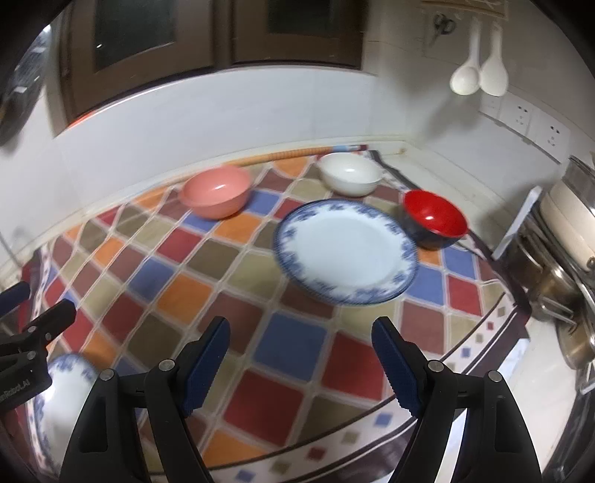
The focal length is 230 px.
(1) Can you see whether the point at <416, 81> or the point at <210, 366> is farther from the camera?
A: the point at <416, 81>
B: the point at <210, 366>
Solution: A
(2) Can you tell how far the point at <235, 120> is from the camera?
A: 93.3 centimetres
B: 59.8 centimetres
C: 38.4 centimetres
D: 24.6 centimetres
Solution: C
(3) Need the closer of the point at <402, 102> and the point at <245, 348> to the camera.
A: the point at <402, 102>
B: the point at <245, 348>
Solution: B
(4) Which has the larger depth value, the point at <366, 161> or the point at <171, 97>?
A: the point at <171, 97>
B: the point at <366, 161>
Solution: B
